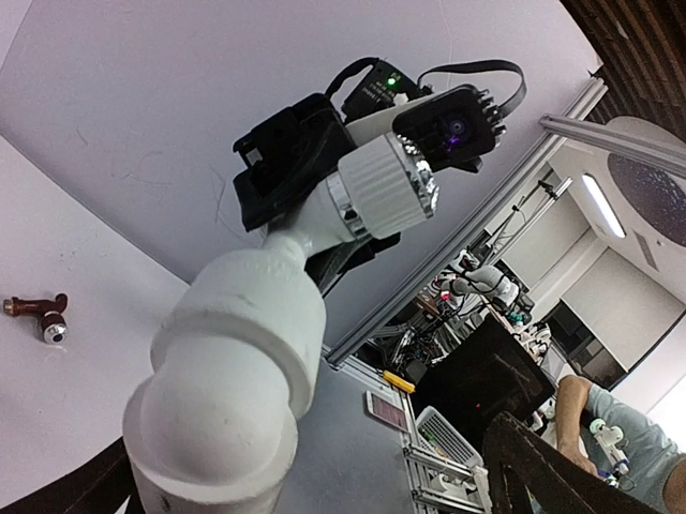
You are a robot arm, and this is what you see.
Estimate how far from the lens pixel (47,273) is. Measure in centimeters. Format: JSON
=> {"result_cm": 46.2}
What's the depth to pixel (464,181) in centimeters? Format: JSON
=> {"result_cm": 67.9}
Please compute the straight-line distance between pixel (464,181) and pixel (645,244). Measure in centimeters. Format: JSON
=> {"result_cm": 405.0}
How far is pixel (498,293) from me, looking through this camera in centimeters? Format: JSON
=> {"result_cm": 186.5}
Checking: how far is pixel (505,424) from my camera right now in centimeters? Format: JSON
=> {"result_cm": 8.3}
